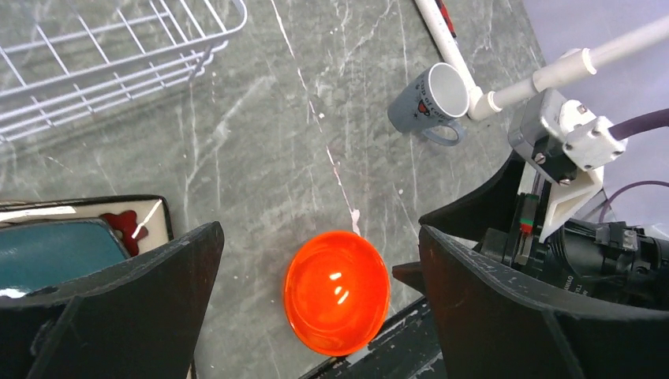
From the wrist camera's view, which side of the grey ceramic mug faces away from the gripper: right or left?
right
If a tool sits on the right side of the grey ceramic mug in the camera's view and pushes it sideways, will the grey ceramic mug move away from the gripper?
no
